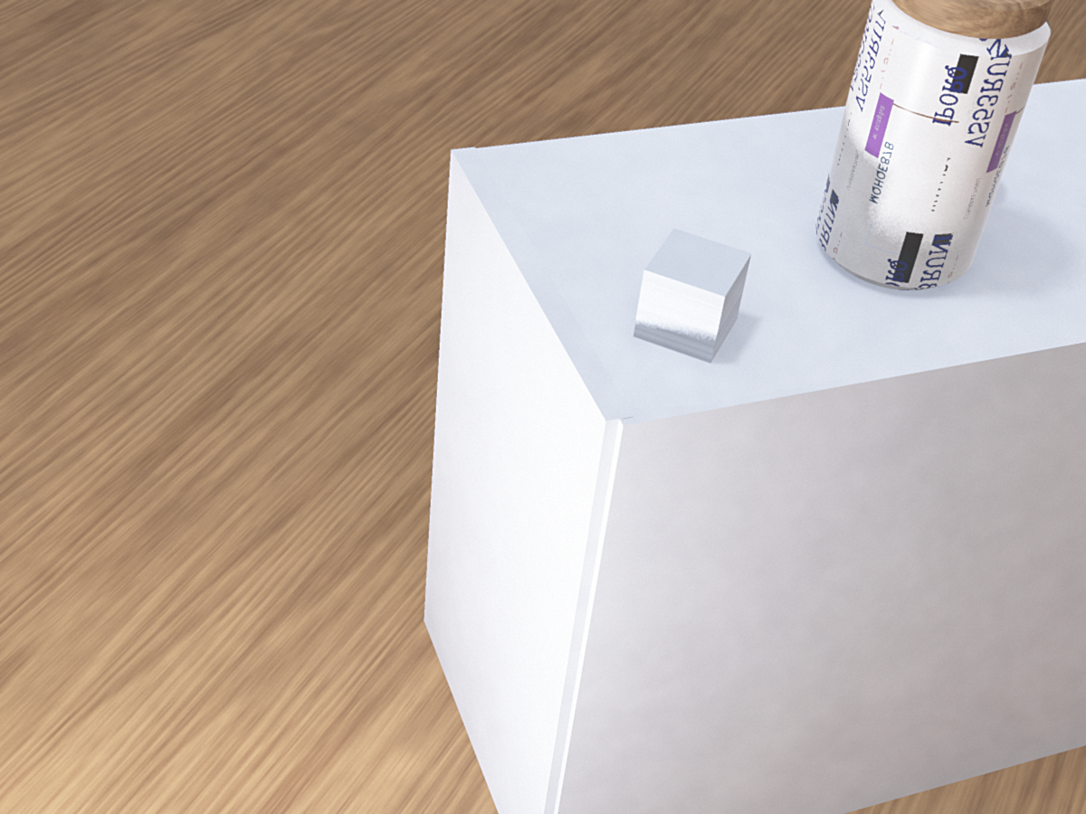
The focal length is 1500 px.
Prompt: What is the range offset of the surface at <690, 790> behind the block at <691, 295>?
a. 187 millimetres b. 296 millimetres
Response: a

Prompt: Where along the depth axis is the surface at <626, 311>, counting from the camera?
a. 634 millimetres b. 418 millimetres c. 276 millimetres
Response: a

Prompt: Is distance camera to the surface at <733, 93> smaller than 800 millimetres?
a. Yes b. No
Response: b

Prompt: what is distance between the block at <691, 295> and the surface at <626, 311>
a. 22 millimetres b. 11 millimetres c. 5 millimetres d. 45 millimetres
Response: d

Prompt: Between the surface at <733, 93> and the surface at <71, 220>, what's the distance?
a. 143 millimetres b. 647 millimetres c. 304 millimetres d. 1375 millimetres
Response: b

